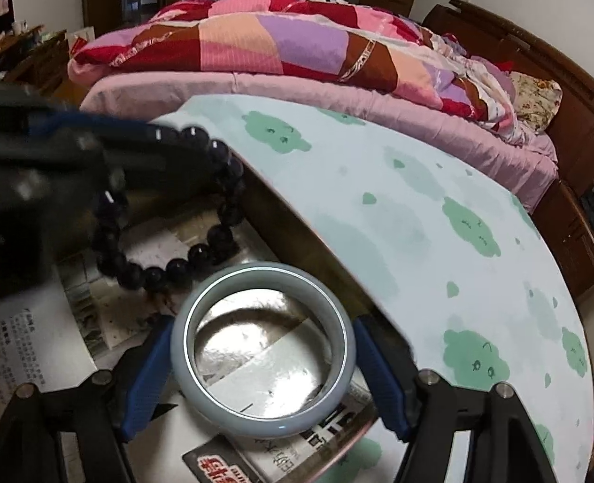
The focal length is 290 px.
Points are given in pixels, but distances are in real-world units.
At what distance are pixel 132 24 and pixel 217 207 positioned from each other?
13.183ft

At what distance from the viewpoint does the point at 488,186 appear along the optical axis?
267mm

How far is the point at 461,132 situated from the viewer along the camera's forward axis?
80.4 cm

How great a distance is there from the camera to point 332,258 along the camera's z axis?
121 mm

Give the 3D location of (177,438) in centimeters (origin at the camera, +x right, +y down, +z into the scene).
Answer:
(-4.9, 8.6, 9.6)

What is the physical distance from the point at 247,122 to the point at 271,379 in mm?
199

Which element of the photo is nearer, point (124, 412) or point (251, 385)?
point (124, 412)

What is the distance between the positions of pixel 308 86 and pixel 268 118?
20.00 inches

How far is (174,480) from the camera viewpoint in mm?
83

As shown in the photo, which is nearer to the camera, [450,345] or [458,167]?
[450,345]

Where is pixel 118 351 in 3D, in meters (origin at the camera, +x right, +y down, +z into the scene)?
(-0.083, 0.052, 0.110)

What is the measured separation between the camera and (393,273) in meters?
0.178

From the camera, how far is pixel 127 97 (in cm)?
55.1

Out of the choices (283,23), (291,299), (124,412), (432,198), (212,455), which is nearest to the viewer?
(124,412)

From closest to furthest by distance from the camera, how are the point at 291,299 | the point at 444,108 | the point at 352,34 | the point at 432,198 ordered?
the point at 291,299
the point at 432,198
the point at 352,34
the point at 444,108

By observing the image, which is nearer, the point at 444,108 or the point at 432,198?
the point at 432,198

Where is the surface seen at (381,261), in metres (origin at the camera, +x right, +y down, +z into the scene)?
(0.055, 0.013, 0.181)

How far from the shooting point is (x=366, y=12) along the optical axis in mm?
846

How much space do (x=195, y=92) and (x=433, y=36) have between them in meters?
1.310

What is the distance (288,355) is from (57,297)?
126mm

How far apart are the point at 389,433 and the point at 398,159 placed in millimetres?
220

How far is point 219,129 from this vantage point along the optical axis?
21.5 centimetres

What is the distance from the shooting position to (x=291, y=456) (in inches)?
3.86
